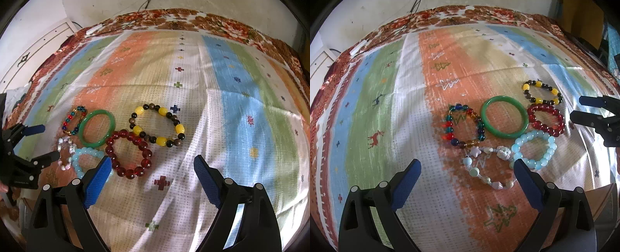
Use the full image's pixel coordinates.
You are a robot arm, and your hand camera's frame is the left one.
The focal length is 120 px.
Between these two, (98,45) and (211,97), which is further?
(98,45)

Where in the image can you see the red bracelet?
(128, 154)

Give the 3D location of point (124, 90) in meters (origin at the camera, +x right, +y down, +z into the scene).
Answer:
(-0.060, -0.073, 0.224)

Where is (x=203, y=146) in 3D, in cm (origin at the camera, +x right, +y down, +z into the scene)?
(6.7, 2.6, 15.2)

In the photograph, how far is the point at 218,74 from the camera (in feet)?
0.737

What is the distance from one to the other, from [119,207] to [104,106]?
17.6 centimetres

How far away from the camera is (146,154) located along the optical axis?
15.1cm

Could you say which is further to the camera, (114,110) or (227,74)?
(227,74)

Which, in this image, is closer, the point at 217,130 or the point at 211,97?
the point at 217,130

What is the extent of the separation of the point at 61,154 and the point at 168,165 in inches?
7.53

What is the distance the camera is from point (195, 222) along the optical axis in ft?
0.333

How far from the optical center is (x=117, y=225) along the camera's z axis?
4.19 inches

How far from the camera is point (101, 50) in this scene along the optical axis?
1.205ft

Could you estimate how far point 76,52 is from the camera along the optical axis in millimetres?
437

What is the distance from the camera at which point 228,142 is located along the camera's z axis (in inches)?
5.86

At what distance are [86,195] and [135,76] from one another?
9.34 inches

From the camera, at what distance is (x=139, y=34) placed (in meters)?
0.403

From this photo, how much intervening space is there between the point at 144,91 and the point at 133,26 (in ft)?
2.002
